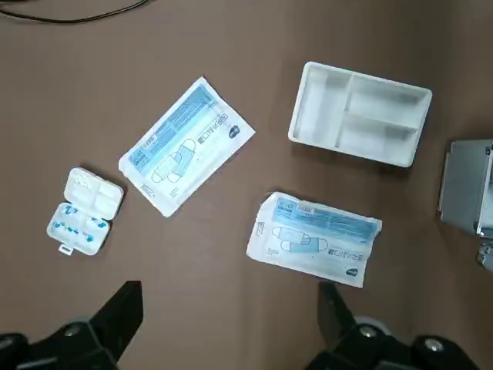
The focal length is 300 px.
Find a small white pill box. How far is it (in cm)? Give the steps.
Pixel: (79, 225)
Edges: (58, 205), (109, 226)
Span in the image = √((109 - 58)² + (226 - 205)²) = 55 px
Actual span ≈ 11.0 cm
Depth = focal length · actual span / span in the image = 300 · 11.0 / 55 = 60.0 cm
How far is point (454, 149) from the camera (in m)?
0.547
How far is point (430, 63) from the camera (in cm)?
55.6
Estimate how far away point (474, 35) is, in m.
0.547
